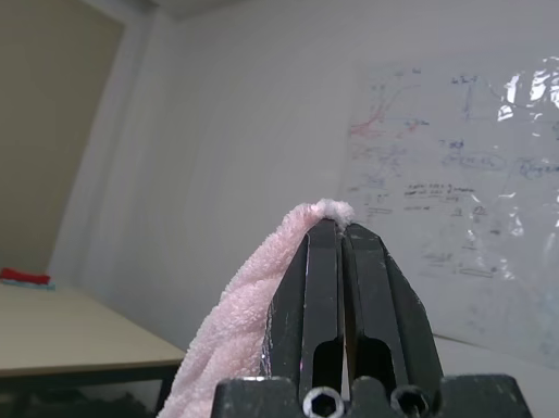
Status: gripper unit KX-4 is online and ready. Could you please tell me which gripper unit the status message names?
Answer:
The status message names gripper unit KX-4.
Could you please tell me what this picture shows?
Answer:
A black robot gripper is holding a fluffy pink cloth in a room with a table and a wall covered in handwriting.
What distance separates the spot at pixel x=168, y=277 from the camera, in m?
Answer:
2.21
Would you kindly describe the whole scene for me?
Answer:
In the foreground, the black jaws of a gripper hold a soft pink cloth that hangs down to the left. Behind it is a pale wall, with a glossy white writing surface on the right covered in notes in dark, blue and red ink. On the left there is a light-topped table with folded-looking red and light blue items on it, below a tan panel.
How far is the spot at pixel x=482, y=267 from me, looking through this camera, in m?
Answer:
1.25
nearer the camera? the spot at pixel x=442, y=74 or the whiteboard at x=518, y=164
Answer:
whiteboard at x=518, y=164
